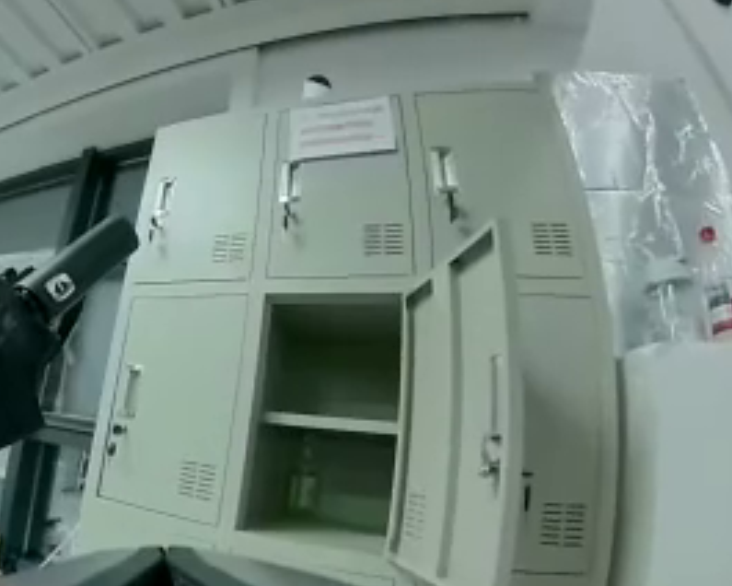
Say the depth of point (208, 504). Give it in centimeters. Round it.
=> Roughly 60 cm from the viewpoint.
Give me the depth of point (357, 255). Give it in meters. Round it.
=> Approximately 0.77 m.
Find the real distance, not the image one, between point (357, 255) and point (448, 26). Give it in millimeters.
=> I get 1307 mm.
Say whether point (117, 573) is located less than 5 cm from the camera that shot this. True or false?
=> false
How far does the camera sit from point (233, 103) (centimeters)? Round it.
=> Its depth is about 152 cm.
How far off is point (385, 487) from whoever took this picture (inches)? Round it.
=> Approximately 39 in.
